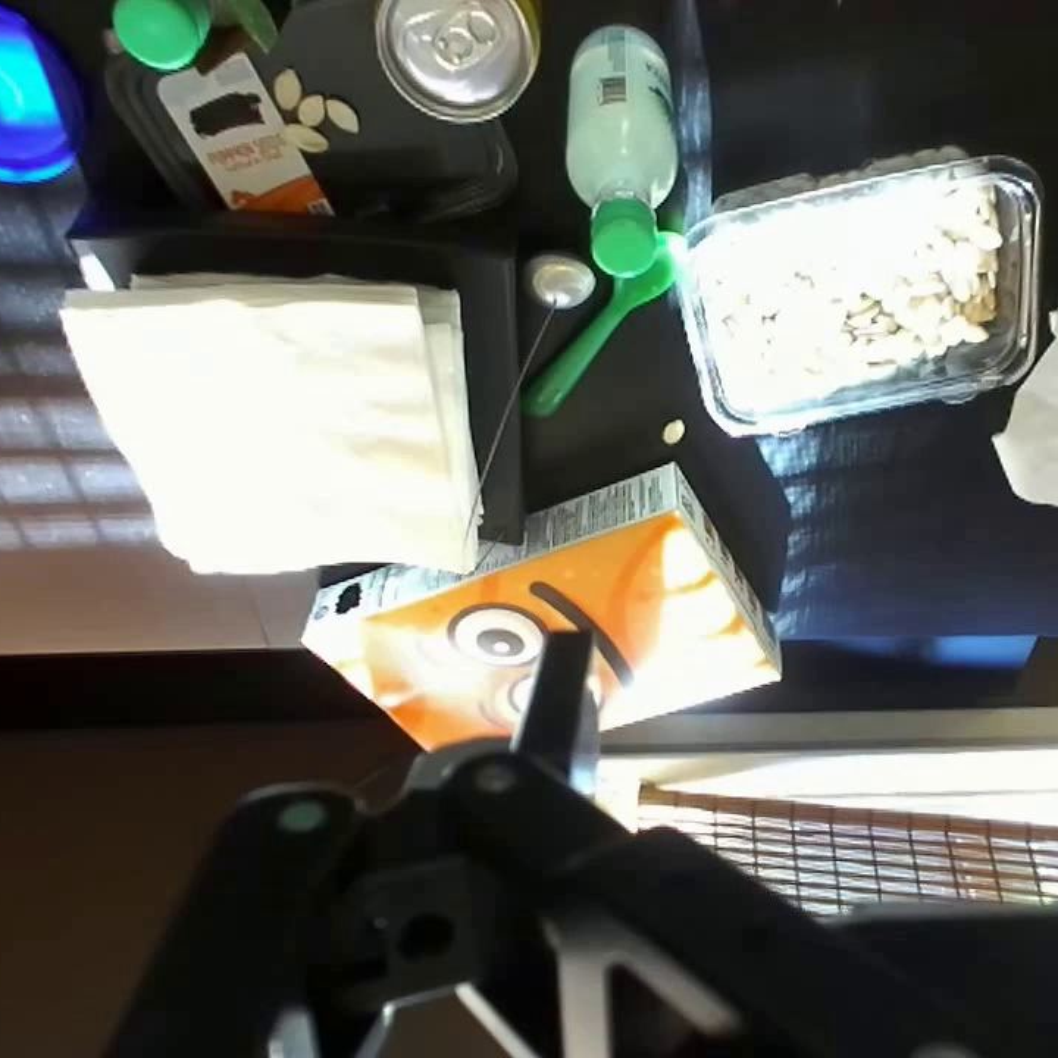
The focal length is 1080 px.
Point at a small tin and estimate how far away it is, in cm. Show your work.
Location: (457, 46)
Endpoints: (381, 61), (535, 61)
Apparent span = 535 - 381 = 154 px
Physical span: about 5.5 cm
Distance = focal length * physical span / apparent span = 1080 * 5.5 / 154 = 38.6 cm
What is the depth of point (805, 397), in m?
0.62
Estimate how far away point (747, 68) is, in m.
0.54
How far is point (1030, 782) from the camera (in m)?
1.49
